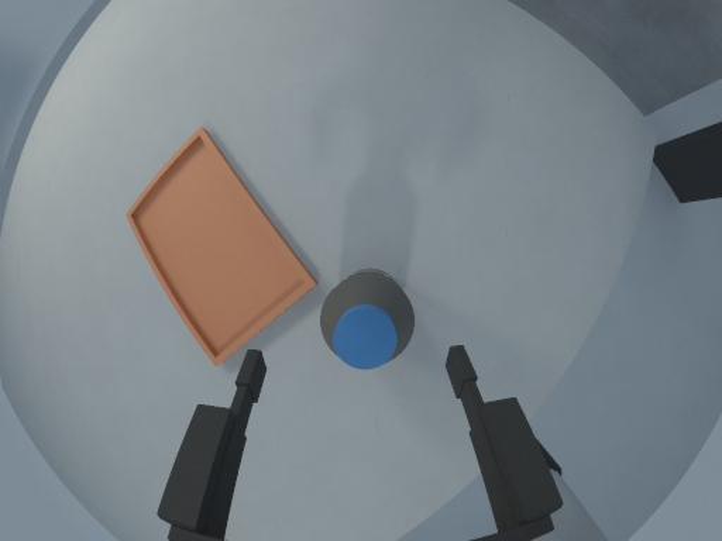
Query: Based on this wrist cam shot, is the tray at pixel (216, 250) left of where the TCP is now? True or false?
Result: true
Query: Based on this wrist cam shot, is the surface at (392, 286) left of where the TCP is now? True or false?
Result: false
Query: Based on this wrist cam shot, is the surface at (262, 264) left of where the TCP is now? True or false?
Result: true
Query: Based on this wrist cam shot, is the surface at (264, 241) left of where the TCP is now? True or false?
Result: true
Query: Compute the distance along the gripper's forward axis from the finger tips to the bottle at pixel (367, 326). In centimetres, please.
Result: Approximately 1.1 centimetres.
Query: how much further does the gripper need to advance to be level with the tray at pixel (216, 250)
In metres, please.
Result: I'd say 0.143 metres.
